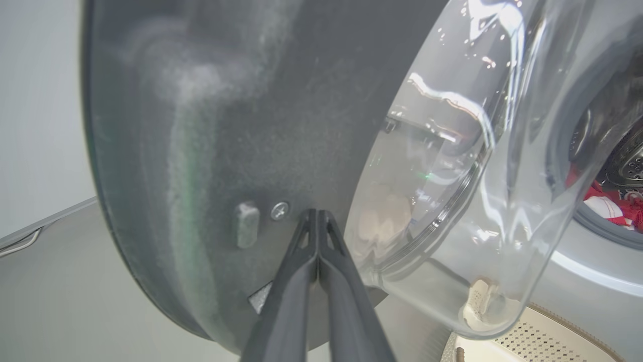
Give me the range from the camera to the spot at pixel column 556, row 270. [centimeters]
42.0 centimeters

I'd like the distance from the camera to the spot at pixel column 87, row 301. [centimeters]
48.3 centimeters

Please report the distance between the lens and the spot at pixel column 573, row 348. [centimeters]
42.1 centimeters

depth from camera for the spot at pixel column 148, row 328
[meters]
0.479 meters

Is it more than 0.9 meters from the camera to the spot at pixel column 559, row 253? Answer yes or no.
no

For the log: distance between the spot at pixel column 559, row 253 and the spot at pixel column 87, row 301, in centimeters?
90.2 centimeters

